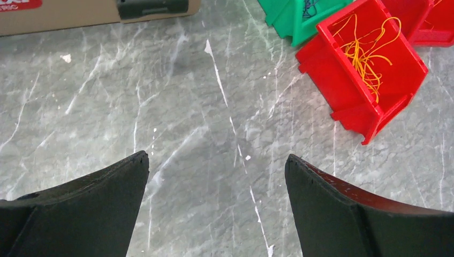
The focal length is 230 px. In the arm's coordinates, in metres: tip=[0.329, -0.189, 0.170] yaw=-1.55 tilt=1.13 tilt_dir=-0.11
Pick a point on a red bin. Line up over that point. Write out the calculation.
Red bin: at (364, 115)
Spot straight below the gripper: (188, 169)
Gap right in the picture ≈ 0.228 m
Gap up in the picture ≈ 0.076 m
Picture right, in the arm's axes = (cos(yaw), sin(yaw)) = (cos(-1.55), sin(-1.55)) = (0.021, -1.000)
Picture up, in the arm's axes = (-sin(yaw), cos(yaw)) = (1.000, 0.021)
Move = gap right · picture right + gap up · picture up = 0.228 · (0.021, -1.000) + 0.076 · (1.000, 0.021) = (0.081, -0.226) m
New position = tip + move = (0.329, -0.189) + (0.081, -0.226) = (0.410, -0.415) m
Length of the move = √(0.081² + (-0.226)²) = 0.240 m
Lined up already (within 0.02 m)? 0.240 ≥ 0.02, so no
